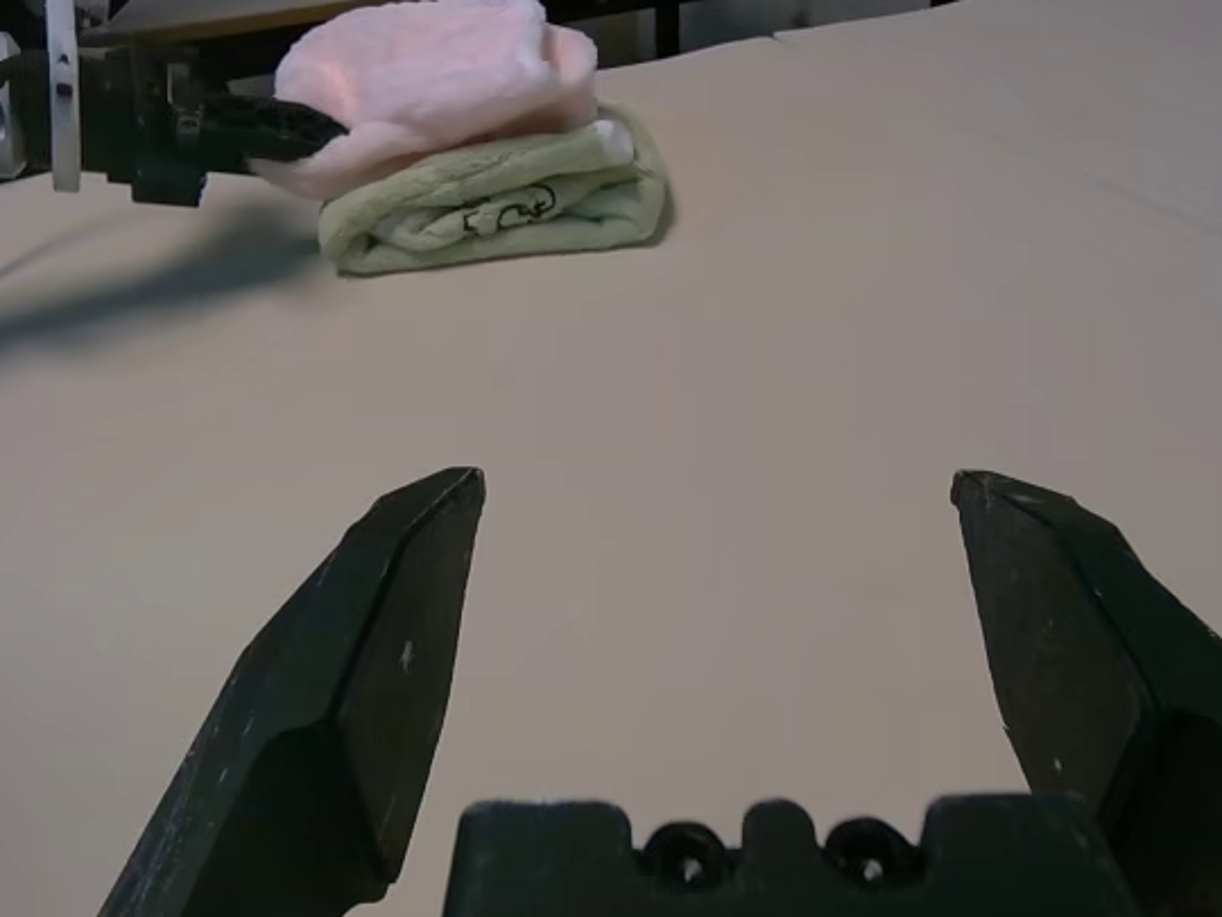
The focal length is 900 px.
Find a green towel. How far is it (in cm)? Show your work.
Position in the image: (575, 191)
Endpoints: (319, 226), (663, 168)
Span in the image = sqrt((663 - 319)^2 + (226 - 168)^2) = 349 px
True span ≈ 19.0 cm
Distance from the camera = focal length * true span / span in the image = 900 * 19.0 / 349 = 49.0 cm
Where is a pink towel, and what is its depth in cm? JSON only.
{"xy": [424, 78], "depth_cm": 48.6}
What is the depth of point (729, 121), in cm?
67.5
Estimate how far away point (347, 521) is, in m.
0.32
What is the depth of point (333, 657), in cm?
8.4
